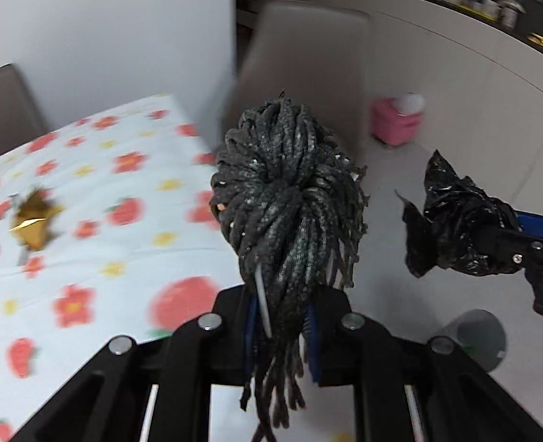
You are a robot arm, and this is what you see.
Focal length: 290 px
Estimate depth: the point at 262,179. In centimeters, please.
It's roughly 10.2 centimeters from the lens.
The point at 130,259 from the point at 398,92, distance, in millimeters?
About 1916 millimeters.
